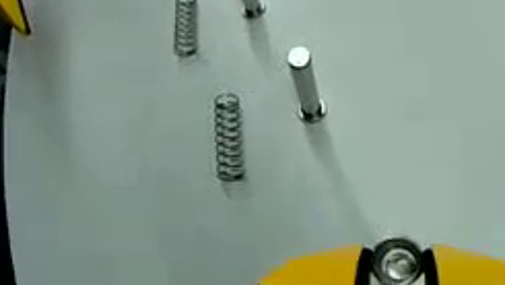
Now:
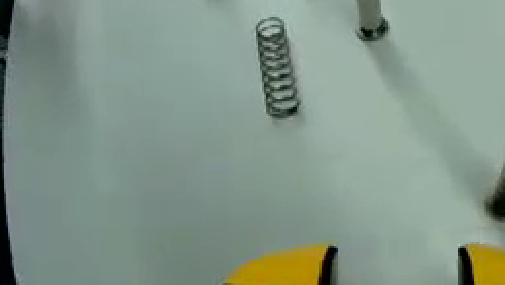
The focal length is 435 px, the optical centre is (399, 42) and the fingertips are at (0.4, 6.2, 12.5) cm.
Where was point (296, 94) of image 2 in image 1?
[243, 163]
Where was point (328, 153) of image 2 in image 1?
[263, 217]
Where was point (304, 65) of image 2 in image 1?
[252, 136]
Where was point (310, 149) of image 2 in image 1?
[249, 211]
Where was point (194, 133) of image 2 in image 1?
[161, 183]
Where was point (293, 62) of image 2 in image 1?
[243, 135]
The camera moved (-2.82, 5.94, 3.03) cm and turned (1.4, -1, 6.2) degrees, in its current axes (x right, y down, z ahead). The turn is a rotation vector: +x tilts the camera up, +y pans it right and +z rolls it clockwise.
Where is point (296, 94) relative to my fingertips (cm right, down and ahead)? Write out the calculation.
Match in image 1: (243, 163)
Lens distortion: too large to triangulate
Depth ~ 20.2 cm
Right of the camera = (x - centre x) * depth / focal length = (296 - 399) * 20.2 / 435 = -4.8 cm
Down from the camera = (y - centre y) * depth / focal length = (94 - 42) * 20.2 / 435 = 2.4 cm
Offset = (right, down, depth) - fingertips = (-4.8, 2.4, 20.2) - (0.4, 6.2, 12.5) = (-5.2, -3.8, 7.7) cm
Between the fingers? no
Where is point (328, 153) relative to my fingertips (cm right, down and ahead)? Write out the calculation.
Match in image 1: (263, 217)
Lens distortion: too large to triangulate
Depth ~ 18.4 cm
Right of the camera = (x - centre x) * depth / focal length = (328 - 399) * 18.4 / 435 = -3.0 cm
Down from the camera = (y - centre y) * depth / focal length = (153 - 42) * 18.4 / 435 = 4.7 cm
Offset = (right, down, depth) - fingertips = (-3.0, 4.7, 18.4) - (0.4, 6.2, 12.5) = (-3.4, -1.5, 5.9) cm
Between the fingers? no
